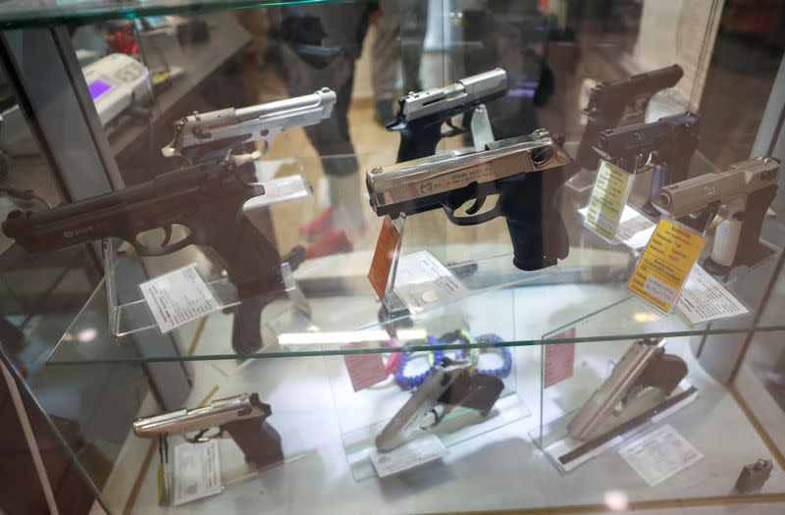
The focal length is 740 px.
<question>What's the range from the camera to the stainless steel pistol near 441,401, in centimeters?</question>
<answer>Roughly 85cm.</answer>
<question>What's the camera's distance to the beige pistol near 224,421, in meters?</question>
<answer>I'd say 0.80m.</answer>
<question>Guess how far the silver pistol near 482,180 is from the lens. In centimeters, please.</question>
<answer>Somewhere near 66cm.</answer>
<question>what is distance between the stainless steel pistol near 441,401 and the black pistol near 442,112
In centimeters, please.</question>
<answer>33cm or so.</answer>
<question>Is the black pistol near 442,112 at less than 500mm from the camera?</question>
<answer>no</answer>
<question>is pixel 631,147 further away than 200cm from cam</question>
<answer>no</answer>
